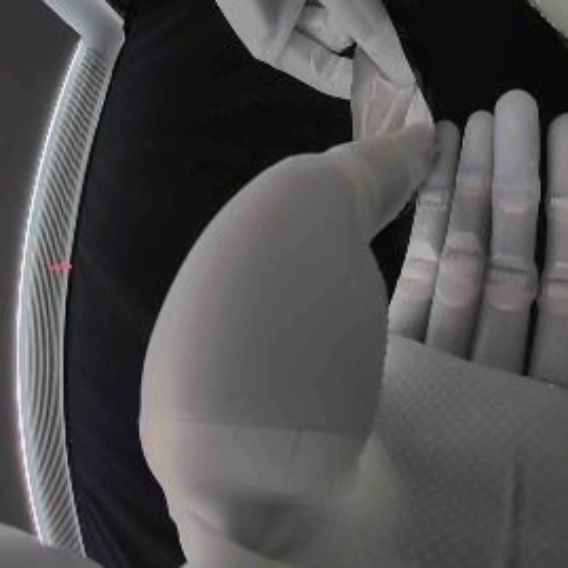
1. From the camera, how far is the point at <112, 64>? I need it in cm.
approximately 114.4 cm
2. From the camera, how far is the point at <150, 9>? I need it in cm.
approximately 106.0 cm
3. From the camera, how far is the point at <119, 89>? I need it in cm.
approximately 109.9 cm
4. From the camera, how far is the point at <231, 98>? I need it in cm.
approximately 74.6 cm
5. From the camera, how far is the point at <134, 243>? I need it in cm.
approximately 91.8 cm
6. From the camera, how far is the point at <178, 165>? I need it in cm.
approximately 83.3 cm
